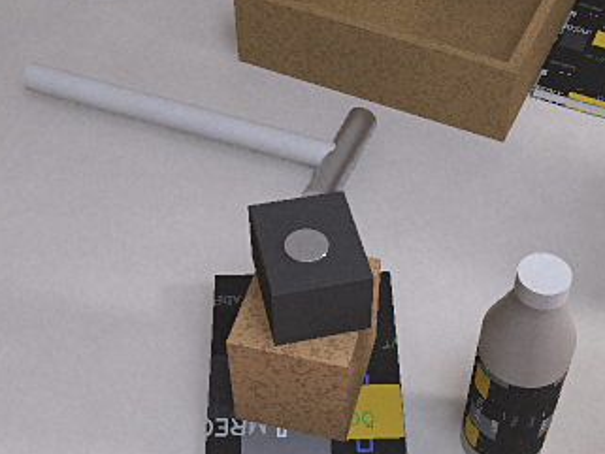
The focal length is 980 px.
depth at the hammer @ column 217, row 127:
83cm.
lens-to-pixel column 136, row 117 distance:
86cm.
camera range to pixel column 526, row 434:
59cm.
pixel column 357, row 421 → the hammer @ column 217, row 127 length:
31cm.
the coin @ column 306, row 245 depth estimate:
56cm.
pixel column 523, row 304 to the coin @ column 306, row 245 dist:
13cm.
